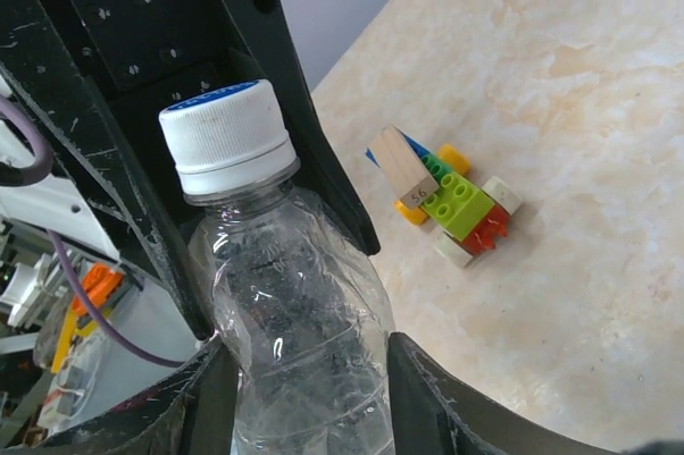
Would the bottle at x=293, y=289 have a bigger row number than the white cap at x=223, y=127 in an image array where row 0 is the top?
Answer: Yes
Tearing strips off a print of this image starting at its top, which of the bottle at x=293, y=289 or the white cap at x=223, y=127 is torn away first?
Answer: The white cap
